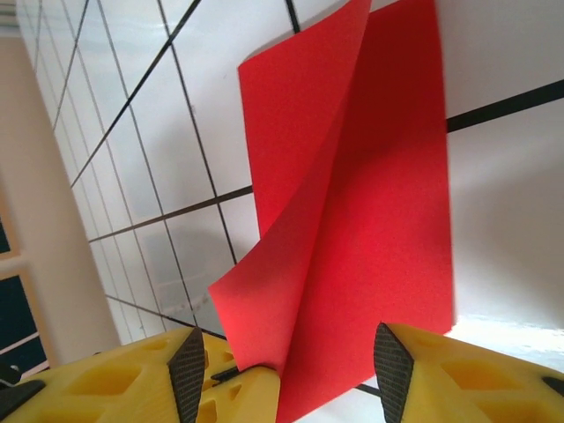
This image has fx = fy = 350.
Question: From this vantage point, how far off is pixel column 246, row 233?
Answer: 198 mm

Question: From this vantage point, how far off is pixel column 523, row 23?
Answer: 80 mm

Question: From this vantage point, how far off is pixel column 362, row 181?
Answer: 126 mm

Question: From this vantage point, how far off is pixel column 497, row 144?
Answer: 91 mm

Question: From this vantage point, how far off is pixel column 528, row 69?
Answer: 82 mm

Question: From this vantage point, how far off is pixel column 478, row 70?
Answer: 90 mm

